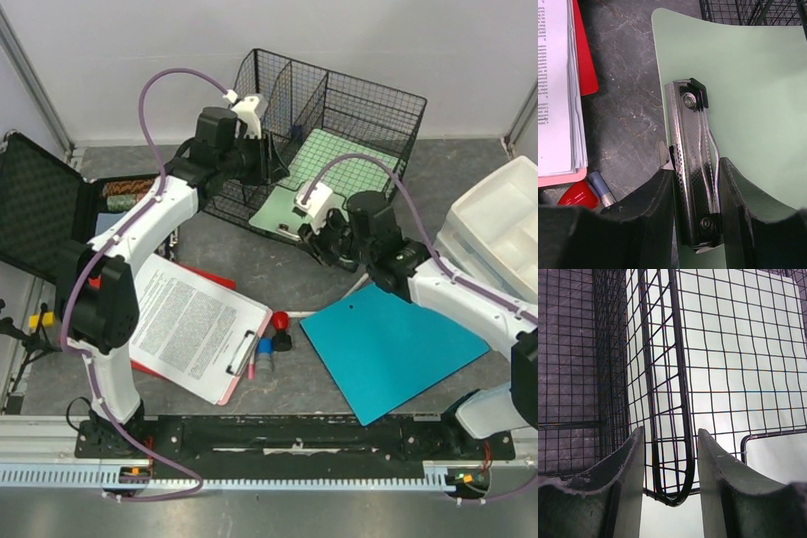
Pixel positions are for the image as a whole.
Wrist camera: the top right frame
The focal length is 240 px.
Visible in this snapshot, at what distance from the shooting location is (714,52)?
17.4 centimetres

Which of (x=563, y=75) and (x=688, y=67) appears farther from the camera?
(x=563, y=75)

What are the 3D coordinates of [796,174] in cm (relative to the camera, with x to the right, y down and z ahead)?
(8.8, 2.8, 16.2)

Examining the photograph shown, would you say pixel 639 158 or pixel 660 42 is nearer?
pixel 660 42

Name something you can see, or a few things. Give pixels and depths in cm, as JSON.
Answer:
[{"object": "green clipboard", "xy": [778, 112], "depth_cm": 17.4}]

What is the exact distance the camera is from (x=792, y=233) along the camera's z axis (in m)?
0.034

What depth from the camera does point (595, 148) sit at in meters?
0.317

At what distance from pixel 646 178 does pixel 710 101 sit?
17.5cm

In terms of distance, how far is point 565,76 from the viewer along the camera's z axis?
290 mm

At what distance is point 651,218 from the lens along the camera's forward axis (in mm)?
66

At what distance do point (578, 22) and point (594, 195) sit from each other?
0.206 m

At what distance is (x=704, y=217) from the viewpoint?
126mm

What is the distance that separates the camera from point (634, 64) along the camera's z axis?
34.8cm

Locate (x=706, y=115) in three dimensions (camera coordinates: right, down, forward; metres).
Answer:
(0.021, -0.011, 0.145)

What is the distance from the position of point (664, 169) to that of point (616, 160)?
204mm

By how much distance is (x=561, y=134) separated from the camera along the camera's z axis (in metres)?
0.280

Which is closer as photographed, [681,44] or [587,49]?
[681,44]

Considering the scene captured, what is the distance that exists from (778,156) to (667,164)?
8.6cm
